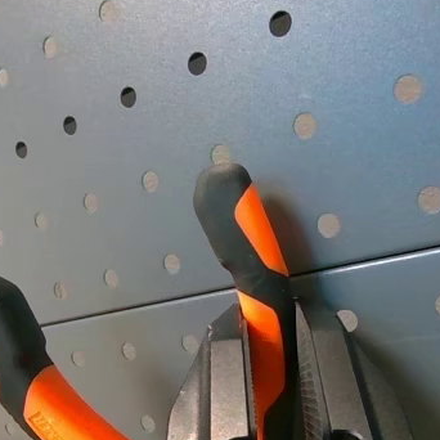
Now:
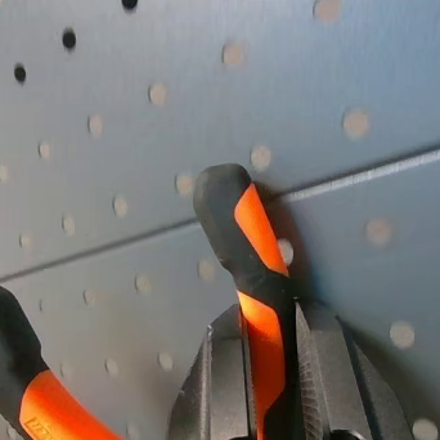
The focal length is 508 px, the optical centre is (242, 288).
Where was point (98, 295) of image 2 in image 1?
[86, 357]
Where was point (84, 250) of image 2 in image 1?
[74, 315]
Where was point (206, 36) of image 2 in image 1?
[197, 136]
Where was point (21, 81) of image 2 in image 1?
[21, 156]
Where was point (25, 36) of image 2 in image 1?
[28, 117]
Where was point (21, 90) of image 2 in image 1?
[20, 163]
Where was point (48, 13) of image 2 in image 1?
[51, 99]
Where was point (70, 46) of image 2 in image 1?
[70, 131]
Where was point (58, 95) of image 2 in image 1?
[57, 173]
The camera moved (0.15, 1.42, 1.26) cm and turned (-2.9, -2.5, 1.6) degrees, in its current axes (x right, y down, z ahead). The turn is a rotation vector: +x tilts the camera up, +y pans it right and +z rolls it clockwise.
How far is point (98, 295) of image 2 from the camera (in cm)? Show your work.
Match in image 1: (86, 357)
Lens distortion: small
Without the rotation = (86, 357) rotated by (2.9, 2.5, -1.6) degrees = (112, 334)
Disparity in y = 334 - 295 = 39 px
Pixels from centre = 334 - 288 = 46 px
Depth = (focal length × move down - pixels from centre × move ahead) / disparity = (508 × 1.42 - 46 × 1.26) / 39 = (721.36 - 57.96) / 39 = 663.4 / 39 = 17.0 cm
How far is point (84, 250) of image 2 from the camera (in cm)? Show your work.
Match in image 1: (74, 315)
Lens distortion: small
Without the rotation = (74, 315) rotated by (2.9, 2.5, -1.6) degrees = (99, 293)
Disparity in y = 293 - 250 = 43 px
Pixels from centre = 293 - 288 = 5 px
Depth = (focal length × move down - pixels from centre × move ahead) / disparity = (508 × 1.42 - 5 × 1.26) / 43 = (721.36 - 6.3) / 43 = 715.06 / 43 = 16.6 cm
